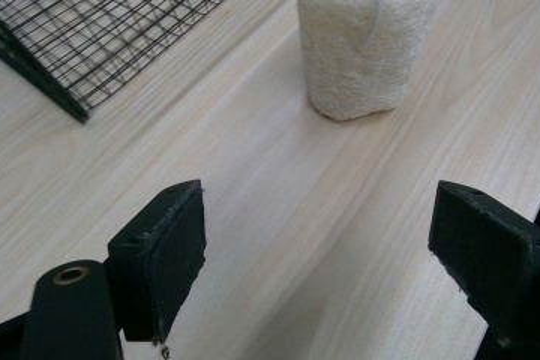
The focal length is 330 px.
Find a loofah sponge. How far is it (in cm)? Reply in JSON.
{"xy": [360, 33], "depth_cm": 13.5}
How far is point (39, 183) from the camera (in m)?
0.19
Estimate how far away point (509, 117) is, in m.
0.20
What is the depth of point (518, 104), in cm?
20.0
